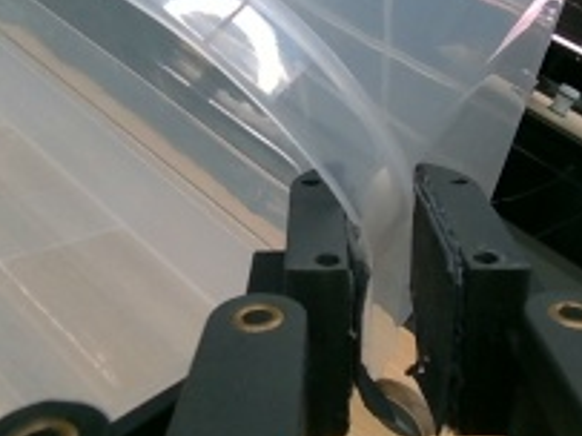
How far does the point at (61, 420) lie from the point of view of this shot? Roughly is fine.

Measured from the camera, the point at (61, 420) is 6 cm away.

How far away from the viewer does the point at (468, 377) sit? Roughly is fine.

As far as I can tell, the point at (468, 377) is 8 cm from the camera.

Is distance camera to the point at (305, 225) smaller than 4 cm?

no

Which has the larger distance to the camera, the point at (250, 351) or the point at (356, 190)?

Given the point at (250, 351) and the point at (356, 190), the farther one from the lens is the point at (356, 190).

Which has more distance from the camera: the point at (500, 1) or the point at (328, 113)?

Between the point at (328, 113) and the point at (500, 1), the one lying at greater depth is the point at (500, 1).

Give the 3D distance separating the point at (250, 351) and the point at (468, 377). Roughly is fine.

A string stretched from the point at (250, 351) to the point at (468, 377) would measure 3 cm.

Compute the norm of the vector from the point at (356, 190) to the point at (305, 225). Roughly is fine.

Between the point at (356, 190) and the point at (305, 225), the distance is 2 cm.

